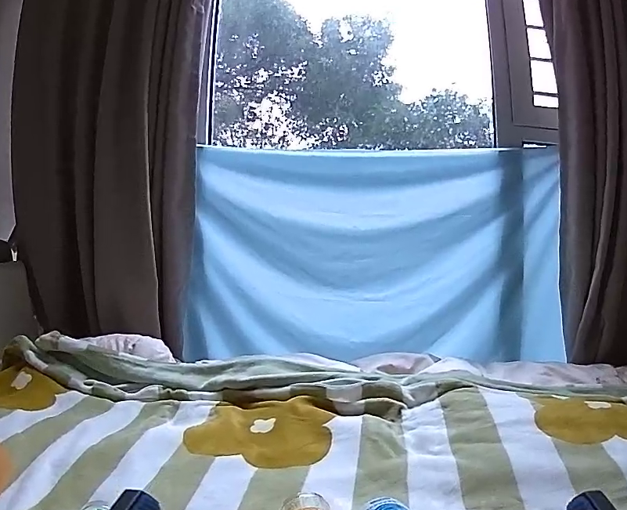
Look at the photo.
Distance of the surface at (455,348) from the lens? 1.28 metres
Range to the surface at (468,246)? 1.27 metres
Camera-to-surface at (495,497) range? 0.49 metres
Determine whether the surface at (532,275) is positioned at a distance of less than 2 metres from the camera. Yes
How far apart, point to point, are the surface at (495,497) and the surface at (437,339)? 0.80 metres
